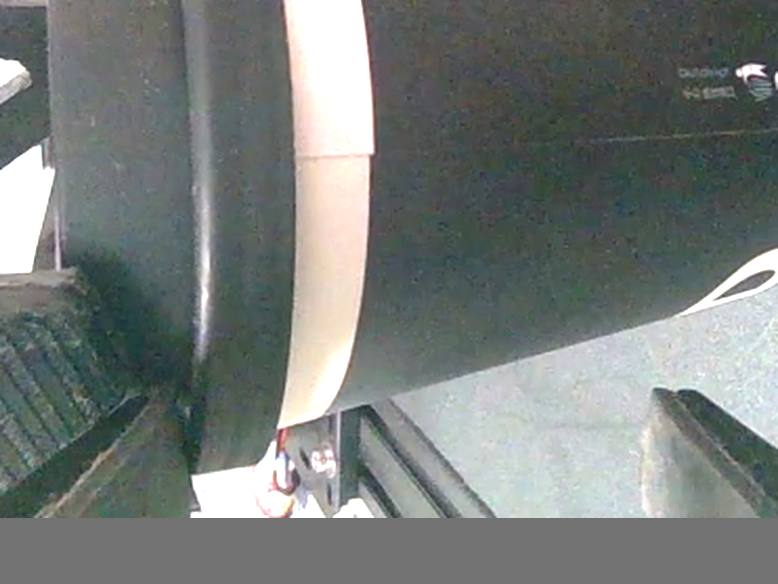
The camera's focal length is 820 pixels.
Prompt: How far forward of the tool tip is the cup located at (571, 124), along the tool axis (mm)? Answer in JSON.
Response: {"answer_mm": 14}

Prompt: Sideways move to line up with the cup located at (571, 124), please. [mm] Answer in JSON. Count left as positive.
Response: {"left_mm": -17}

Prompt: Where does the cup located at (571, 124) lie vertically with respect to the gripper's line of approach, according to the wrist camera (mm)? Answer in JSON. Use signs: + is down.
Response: {"down_mm": -34}

